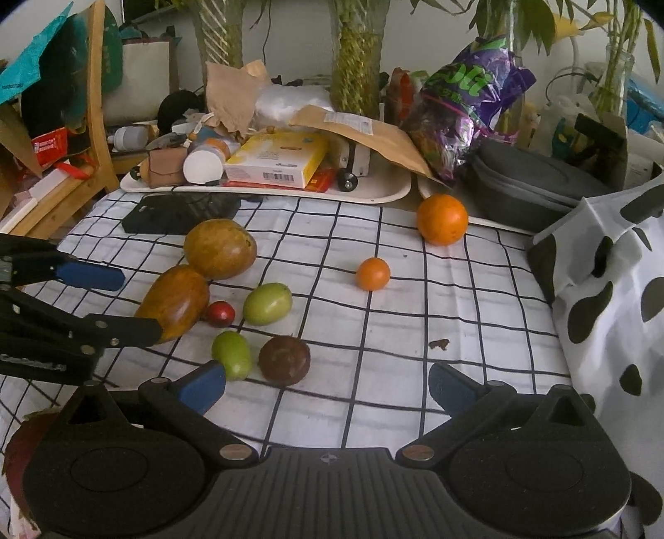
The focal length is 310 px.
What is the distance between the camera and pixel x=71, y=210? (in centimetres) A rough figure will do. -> 57 centimeters or so.
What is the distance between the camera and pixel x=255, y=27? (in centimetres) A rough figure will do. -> 71 centimeters or so.
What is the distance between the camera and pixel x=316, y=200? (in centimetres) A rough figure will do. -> 35 centimeters or so.
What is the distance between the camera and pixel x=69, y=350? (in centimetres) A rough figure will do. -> 10 centimeters or so.
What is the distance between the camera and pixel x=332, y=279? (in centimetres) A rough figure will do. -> 27 centimeters or so.
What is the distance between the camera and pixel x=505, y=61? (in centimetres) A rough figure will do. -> 25 centimeters or so.
